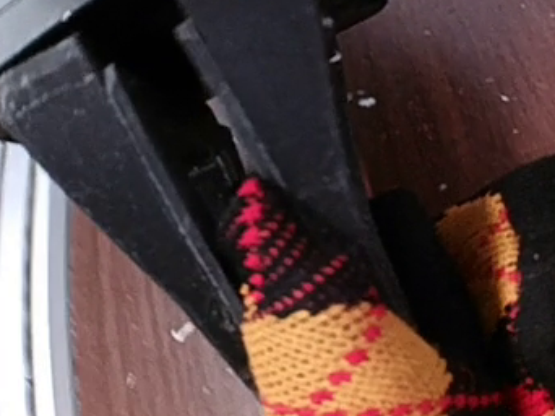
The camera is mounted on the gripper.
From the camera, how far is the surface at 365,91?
approximately 14.8 cm
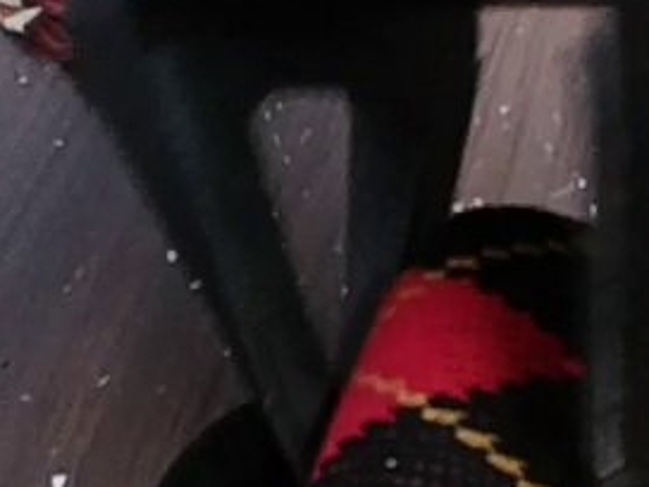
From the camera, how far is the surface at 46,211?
approximately 18.4 cm
